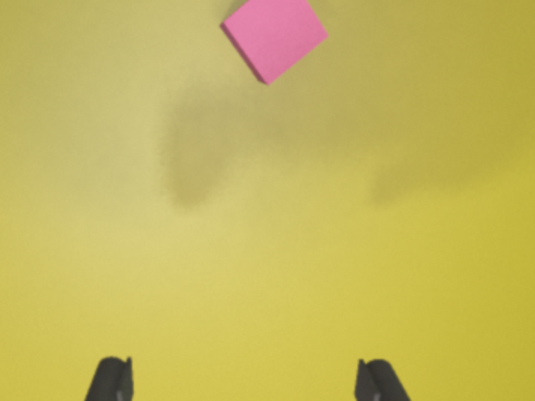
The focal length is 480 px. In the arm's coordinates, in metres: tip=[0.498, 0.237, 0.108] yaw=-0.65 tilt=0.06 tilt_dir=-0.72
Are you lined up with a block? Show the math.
Block: pixel (274, 29)
Spot straight below the gripper: (220, 241)
Error right in the image ~ 0.020 m
Error up in the image ~ 0.113 m
Image right, in the arm's axes = (cos(yaw), sin(yaw)) = (cos(-0.65), sin(-0.65)) = (0.796, -0.605)
Image up, in the arm's axes = (-sin(yaw), cos(yaw)) = (0.605, 0.796)
Move = error right * image right + error up * image up = 0.020 * (0.796, -0.605) + 0.113 * (0.605, 0.796) = (0.084, 0.078) m
Target = tip + move = (0.498, 0.237) + (0.084, 0.078) = (0.582, 0.315) m
Distance to move = sqrt(0.084**2 + 0.078**2) = 0.115 m
Lined up (within 0.02 m)? 0.115 >= 0.02, so no
